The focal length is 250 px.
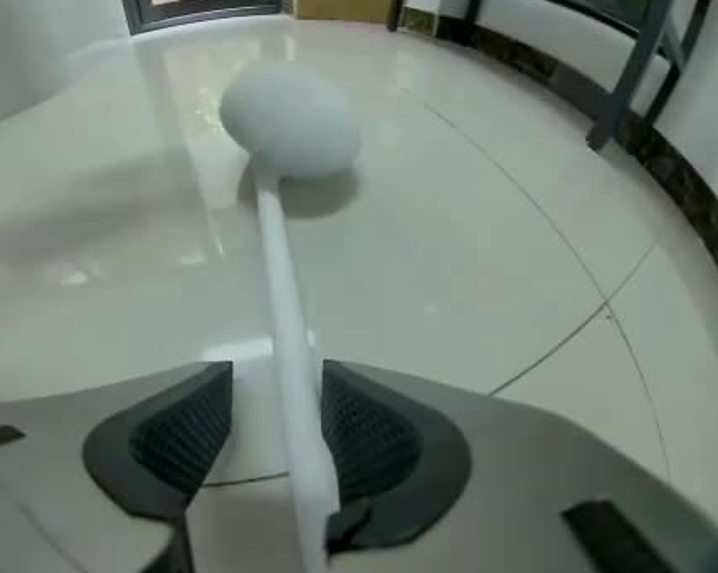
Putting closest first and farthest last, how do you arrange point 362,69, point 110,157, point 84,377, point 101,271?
point 84,377
point 101,271
point 110,157
point 362,69

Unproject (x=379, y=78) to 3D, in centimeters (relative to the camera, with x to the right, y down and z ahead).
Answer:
(5.7, -35.8, 36.6)

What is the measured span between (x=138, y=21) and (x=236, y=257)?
1822mm

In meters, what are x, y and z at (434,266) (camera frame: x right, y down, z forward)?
(0.049, -0.012, 0.168)

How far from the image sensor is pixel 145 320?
0.105 metres

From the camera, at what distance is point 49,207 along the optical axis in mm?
109

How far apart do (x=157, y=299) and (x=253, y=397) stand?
75 mm

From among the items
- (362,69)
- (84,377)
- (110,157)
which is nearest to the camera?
(84,377)

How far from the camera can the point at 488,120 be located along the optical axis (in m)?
0.351

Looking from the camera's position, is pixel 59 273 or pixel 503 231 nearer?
pixel 59 273

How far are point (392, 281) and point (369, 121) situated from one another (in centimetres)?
21.1

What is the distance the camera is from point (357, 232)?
16.7 cm

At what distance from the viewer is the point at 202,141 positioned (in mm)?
189

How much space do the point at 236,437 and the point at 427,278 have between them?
0.133m

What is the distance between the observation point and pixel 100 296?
0.100 meters

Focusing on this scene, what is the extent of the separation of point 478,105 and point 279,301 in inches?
19.46

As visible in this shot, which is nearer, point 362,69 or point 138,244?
point 138,244

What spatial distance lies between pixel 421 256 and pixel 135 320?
0.175 m

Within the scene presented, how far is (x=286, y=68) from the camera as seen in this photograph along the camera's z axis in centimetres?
12.1

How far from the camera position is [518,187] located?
251mm

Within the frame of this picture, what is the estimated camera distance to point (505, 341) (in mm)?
152

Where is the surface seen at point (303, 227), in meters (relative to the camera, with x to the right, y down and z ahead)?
(-0.035, -0.038, 0.159)

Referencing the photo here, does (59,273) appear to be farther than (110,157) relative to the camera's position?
No
